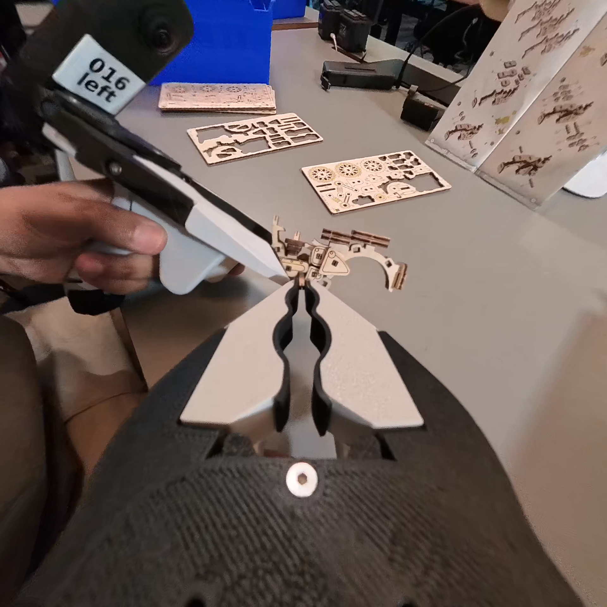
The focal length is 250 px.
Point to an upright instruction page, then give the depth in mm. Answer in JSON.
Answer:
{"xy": [525, 108], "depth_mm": 294}

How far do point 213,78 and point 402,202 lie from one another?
38.4cm

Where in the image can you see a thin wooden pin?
(300, 281)

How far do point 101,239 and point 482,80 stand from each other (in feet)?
1.464

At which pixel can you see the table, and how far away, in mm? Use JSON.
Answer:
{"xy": [460, 295], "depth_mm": 226}

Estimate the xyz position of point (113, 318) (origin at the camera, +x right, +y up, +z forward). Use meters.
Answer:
(-0.202, -0.016, 0.271)

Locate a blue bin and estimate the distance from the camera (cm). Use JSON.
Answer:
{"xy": [223, 42], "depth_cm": 38.1}

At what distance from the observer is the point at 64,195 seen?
14.1cm

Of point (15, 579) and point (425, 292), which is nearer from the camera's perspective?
point (15, 579)

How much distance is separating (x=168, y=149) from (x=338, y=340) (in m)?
0.357

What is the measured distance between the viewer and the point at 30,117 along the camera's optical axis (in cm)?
14.3

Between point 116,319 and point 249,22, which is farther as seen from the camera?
point 249,22

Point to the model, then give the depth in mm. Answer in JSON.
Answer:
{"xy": [331, 259], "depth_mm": 153}

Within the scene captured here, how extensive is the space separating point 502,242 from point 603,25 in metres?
0.216

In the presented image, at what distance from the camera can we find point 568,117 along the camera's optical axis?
0.268 m

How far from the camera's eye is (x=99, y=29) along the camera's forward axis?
5.10 inches

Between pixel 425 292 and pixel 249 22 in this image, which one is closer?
pixel 425 292

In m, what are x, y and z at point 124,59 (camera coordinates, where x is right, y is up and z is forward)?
(-0.103, 0.140, 0.147)

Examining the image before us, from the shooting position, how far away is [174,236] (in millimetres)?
146

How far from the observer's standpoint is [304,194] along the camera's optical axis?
0.290 m

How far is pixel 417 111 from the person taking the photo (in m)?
0.396

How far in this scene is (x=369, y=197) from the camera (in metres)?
0.294
